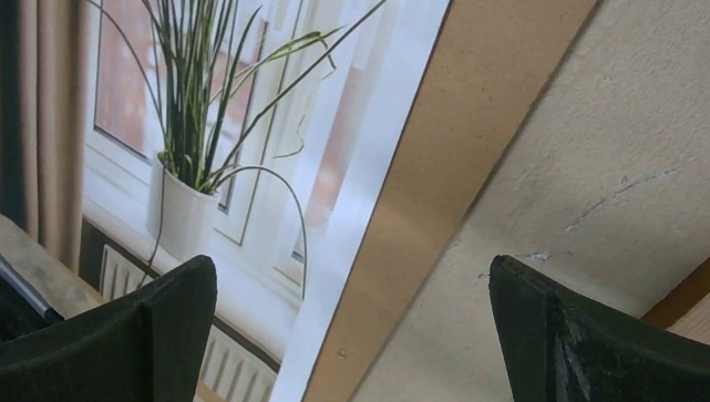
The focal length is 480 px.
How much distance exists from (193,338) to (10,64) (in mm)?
257

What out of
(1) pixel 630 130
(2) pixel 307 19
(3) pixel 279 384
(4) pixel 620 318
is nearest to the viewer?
(4) pixel 620 318

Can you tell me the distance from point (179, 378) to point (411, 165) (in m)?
0.105

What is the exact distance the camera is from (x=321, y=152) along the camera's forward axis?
19.4cm

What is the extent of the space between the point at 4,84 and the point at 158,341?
10.87 inches

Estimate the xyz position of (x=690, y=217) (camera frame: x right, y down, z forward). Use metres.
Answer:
(0.099, 0.005, 0.140)

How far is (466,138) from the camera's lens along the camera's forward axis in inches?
6.49

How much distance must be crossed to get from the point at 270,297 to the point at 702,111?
0.183 m

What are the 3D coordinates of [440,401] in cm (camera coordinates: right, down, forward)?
(3.6, 8.5, 20.0)

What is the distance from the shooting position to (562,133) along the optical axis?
15.1cm

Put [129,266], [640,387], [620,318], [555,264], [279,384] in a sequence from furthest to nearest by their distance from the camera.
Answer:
[129,266] → [279,384] → [555,264] → [620,318] → [640,387]

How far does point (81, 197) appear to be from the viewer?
0.942 ft

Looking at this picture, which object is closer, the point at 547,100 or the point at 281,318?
the point at 547,100

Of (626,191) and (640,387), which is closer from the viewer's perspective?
(640,387)

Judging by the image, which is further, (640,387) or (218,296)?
(218,296)

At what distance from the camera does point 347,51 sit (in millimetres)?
178

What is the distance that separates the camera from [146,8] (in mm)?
222

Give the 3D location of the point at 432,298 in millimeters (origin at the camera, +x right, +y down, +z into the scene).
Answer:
(30, 38, 188)

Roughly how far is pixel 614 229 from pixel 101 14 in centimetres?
24.6

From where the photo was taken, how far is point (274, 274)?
225mm

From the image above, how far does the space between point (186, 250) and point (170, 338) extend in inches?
5.88

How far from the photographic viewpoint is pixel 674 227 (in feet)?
0.468

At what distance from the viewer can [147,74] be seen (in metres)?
0.233
